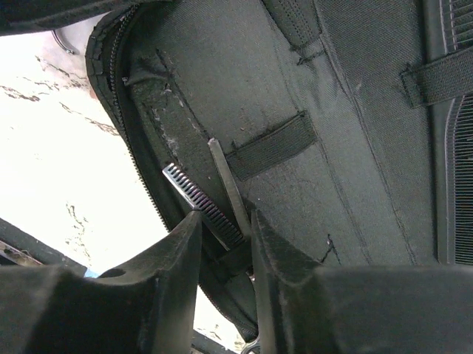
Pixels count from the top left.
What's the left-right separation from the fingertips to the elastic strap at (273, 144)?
Right: 0.023 m.
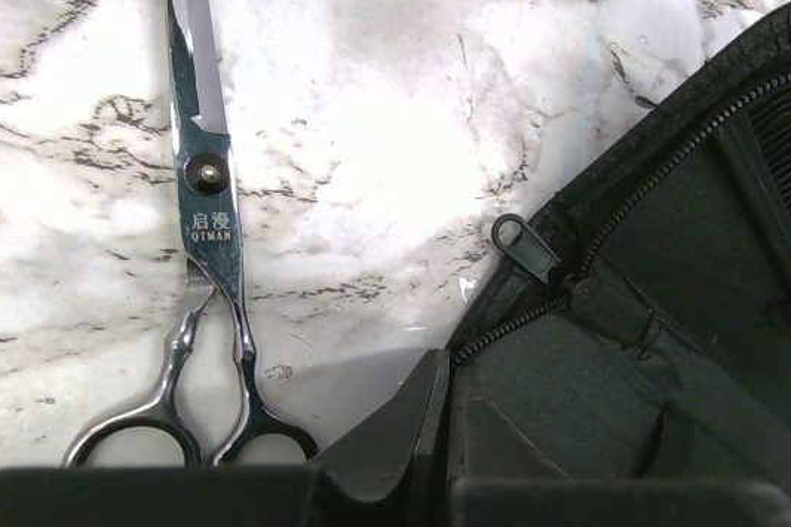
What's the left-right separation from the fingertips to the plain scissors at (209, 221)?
Left: 0.047 m.
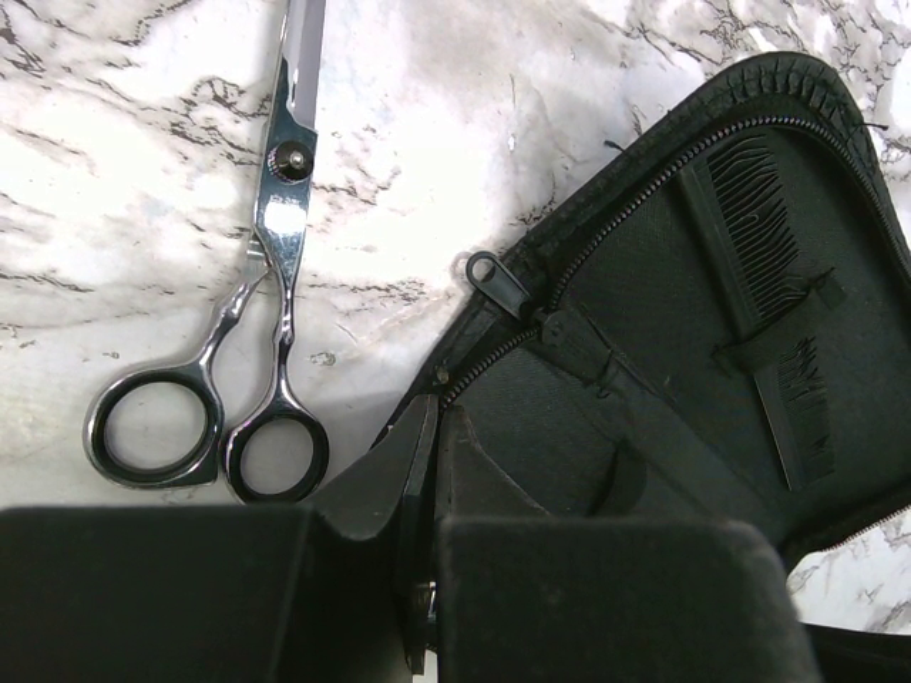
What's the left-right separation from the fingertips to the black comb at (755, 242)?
Right: 0.095 m.
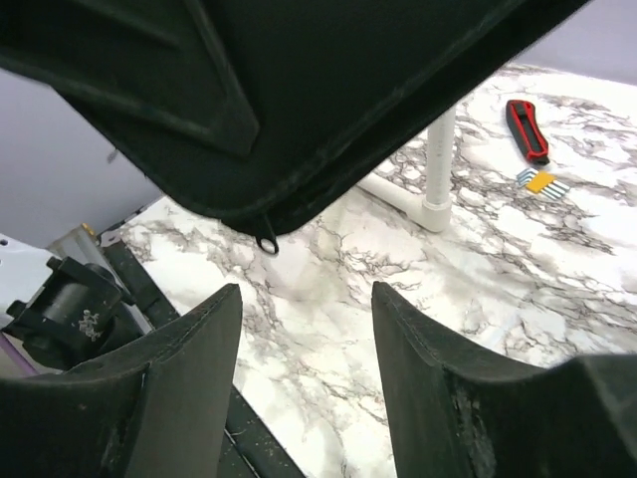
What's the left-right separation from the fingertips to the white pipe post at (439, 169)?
Right: 0.130 m.
